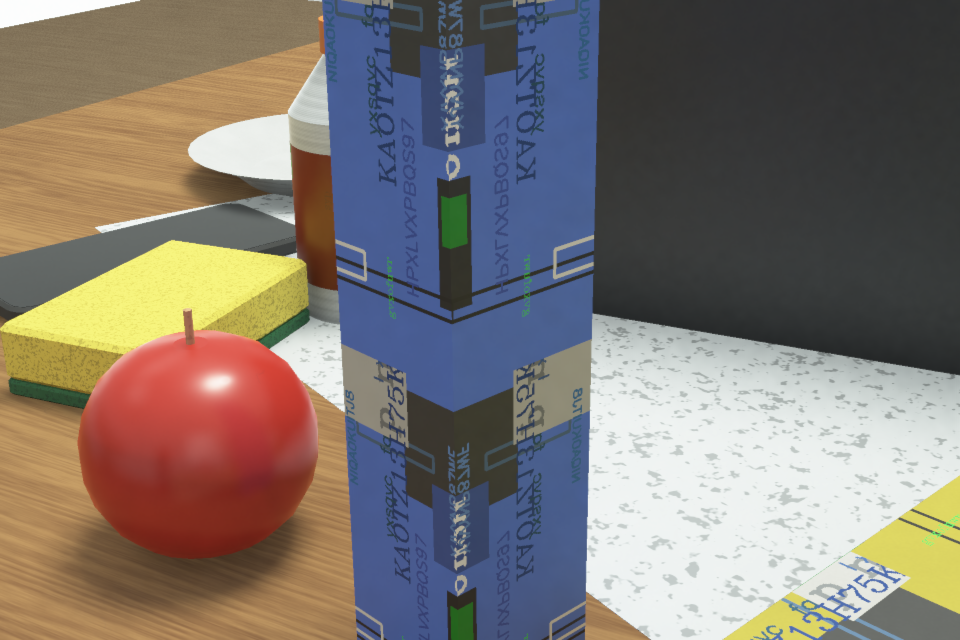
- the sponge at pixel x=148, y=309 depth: 494 millimeters
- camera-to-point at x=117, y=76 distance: 4687 millimeters
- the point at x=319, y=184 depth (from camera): 531 millimeters
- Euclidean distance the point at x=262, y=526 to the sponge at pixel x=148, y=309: 151 millimeters
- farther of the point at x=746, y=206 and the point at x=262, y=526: the point at x=746, y=206
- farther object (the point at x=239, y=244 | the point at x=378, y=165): the point at x=239, y=244
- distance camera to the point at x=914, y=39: 464 millimeters
